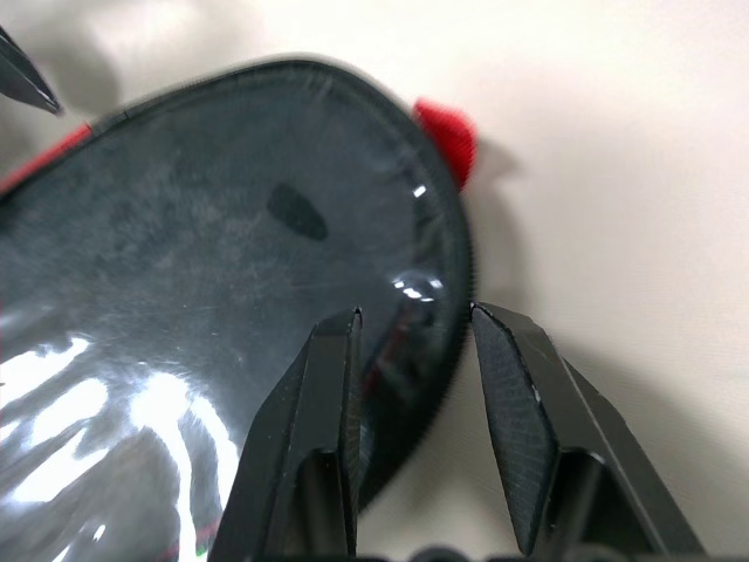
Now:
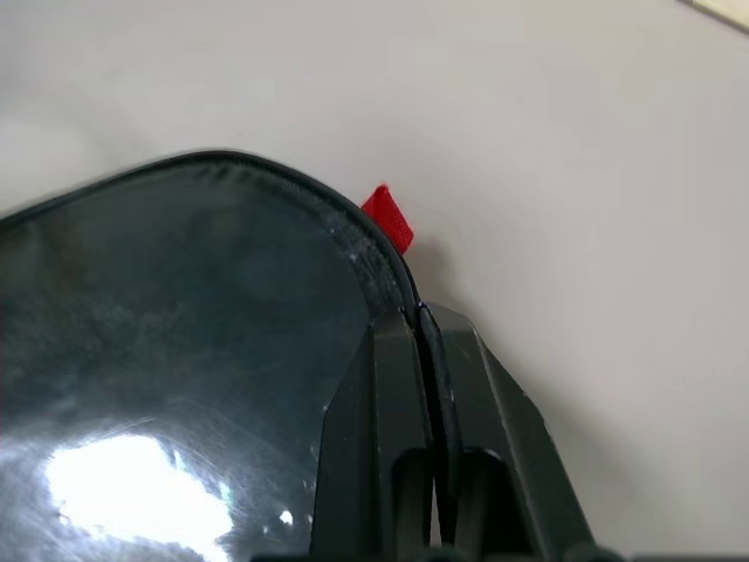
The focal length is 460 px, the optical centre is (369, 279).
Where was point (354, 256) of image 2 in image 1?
moved
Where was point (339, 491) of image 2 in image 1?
on the gripper
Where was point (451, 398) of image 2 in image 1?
on the gripper
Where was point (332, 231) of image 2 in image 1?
moved
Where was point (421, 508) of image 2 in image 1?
on the gripper
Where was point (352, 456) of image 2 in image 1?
on the gripper
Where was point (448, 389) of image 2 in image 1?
on the gripper
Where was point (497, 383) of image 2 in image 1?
on the gripper
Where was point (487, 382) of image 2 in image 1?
on the gripper
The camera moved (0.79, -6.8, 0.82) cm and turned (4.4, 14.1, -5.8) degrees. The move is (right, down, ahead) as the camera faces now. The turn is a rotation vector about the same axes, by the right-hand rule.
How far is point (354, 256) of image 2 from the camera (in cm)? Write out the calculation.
Same point in image 1: it moved, so can't triangulate
Estimated depth ≈ 11.9 cm
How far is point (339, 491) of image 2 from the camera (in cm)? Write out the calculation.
Same point in image 1: it moves with the camera, so can't triangulate
Estimated depth ≈ 5.8 cm
